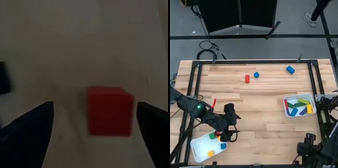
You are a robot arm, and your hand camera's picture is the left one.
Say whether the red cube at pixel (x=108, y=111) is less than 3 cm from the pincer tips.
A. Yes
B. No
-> A
